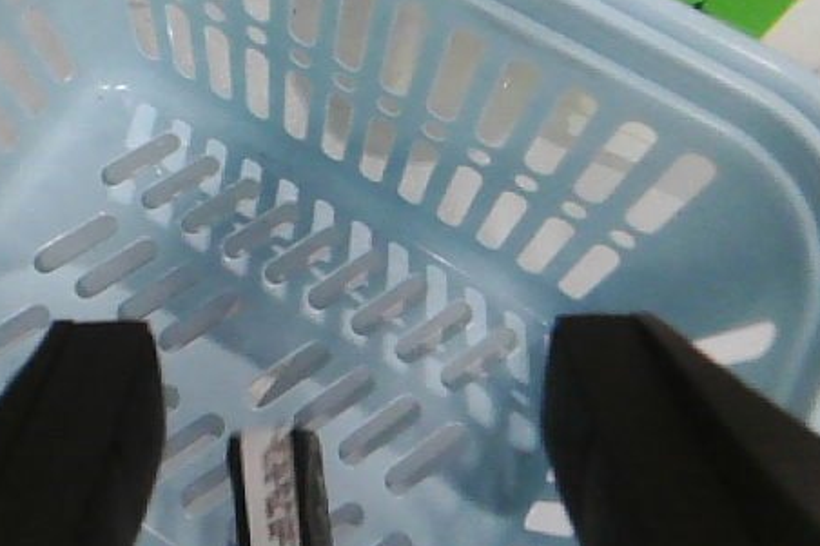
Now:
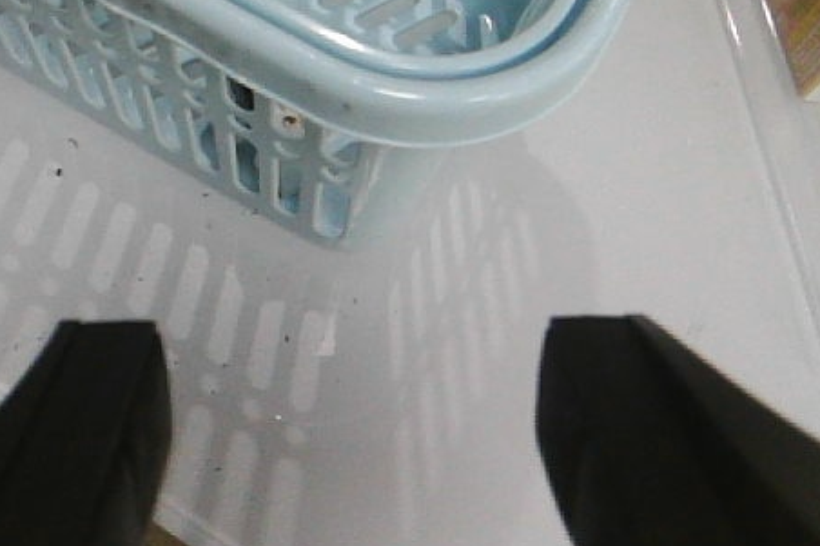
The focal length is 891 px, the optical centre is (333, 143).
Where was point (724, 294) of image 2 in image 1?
out of view
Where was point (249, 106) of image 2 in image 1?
out of view
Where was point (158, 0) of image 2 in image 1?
out of view
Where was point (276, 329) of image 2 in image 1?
out of view
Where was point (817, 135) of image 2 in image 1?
out of view
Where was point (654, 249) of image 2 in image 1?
out of view
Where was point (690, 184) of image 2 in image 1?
out of view
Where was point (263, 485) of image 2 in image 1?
out of view
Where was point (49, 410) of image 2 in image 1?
on the gripper
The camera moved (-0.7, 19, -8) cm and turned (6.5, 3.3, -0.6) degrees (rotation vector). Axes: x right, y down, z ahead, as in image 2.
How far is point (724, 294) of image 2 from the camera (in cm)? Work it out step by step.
Same point in image 1: out of view, so can't triangulate
Depth by eye ~ 40.1 cm
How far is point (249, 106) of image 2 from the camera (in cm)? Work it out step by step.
Same point in image 1: out of view, so can't triangulate
Depth by eye ~ 31.3 cm
